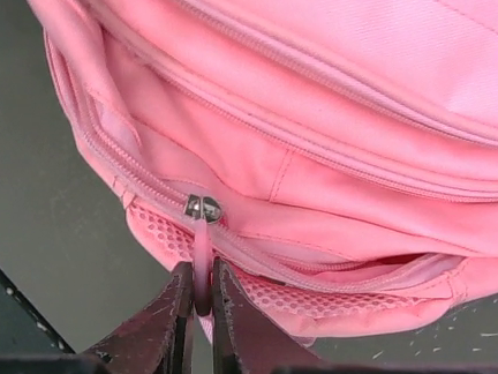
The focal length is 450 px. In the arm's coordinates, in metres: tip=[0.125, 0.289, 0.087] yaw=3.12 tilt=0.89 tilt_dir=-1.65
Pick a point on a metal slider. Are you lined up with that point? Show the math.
Metal slider: pixel (202, 209)
Where the gripper would land, going straight down: (193, 251)
Gap right in the image ~ 0.000 m
Gap up in the image ~ 0.020 m
Image right, in the arm's axes = (cos(yaw), sin(yaw)) = (cos(3.12), sin(3.12)) = (-1.000, 0.022)
Image up, in the arm's axes = (-sin(yaw), cos(yaw)) = (-0.022, -1.000)
Move = gap right * image right + gap up * image up = 0.000 * (-1.000, 0.022) + 0.020 * (-0.022, -1.000) = (0.000, -0.020) m
Goal = tip + move = (0.125, 0.289) + (0.000, -0.020) = (0.125, 0.269) m
Distance to move = sqrt(0.000**2 + (-0.020)**2) = 0.02000 m
Lined up (within 0.02 m)? 0.02000 >= 0.02, so no
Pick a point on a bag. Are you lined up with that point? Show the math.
Bag: pixel (366, 67)
Where the gripper would land, going straight down: (193, 251)
Gap right in the image ~ 0.055 m
Gap up in the image ~ 0.069 m
Image right, in the arm's axes = (cos(yaw), sin(yaw)) = (cos(3.12), sin(3.12)) = (-1.000, 0.022)
Image up, in the arm's axes = (-sin(yaw), cos(yaw)) = (-0.022, -1.000)
Move = gap right * image right + gap up * image up = 0.055 * (-1.000, 0.022) + 0.069 * (-0.022, -1.000) = (-0.057, -0.068) m
Goal = tip + move = (0.125, 0.289) + (-0.057, -0.068) = (0.068, 0.221) m
Distance to move = sqrt((-0.057)**2 + (-0.068)**2) = 0.089 m
Lined up (within 0.02 m)? 0.089 >= 0.02, so no
